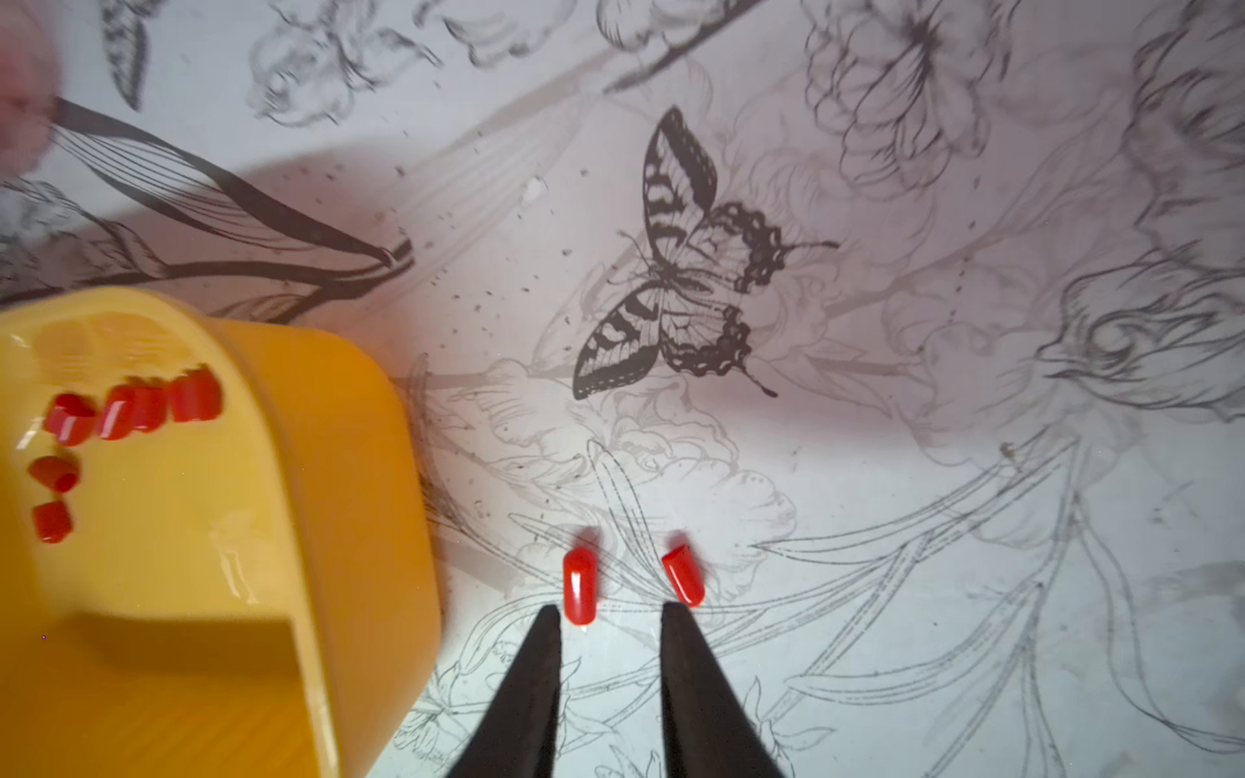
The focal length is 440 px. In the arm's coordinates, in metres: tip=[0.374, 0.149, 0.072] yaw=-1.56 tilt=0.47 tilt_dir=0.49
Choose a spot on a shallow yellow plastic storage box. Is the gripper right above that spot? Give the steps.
Shallow yellow plastic storage box: at (222, 630)
Spot straight below the gripper: (653, 529)
Offset right in the image ~ -0.197 m
Offset up in the image ~ -0.063 m
Image right, in the arm's axes = (cos(yaw), sin(yaw)) = (cos(-1.56), sin(-1.56)) = (0.011, -1.000)
Image up, in the arm's axes = (-sin(yaw), cos(yaw)) = (1.000, 0.011)
Move = offset right * image right + offset up * image up = -0.197 * (0.011, -1.000) + (-0.063) * (1.000, 0.011) = (-0.065, 0.196) m
Goal = tip + move = (0.374, 0.149) + (-0.065, 0.196) = (0.309, 0.345) m
Distance to move = sqrt((-0.065)**2 + 0.196**2) = 0.206 m
Lined up (within 0.02 m)? 0.206 >= 0.02, so no
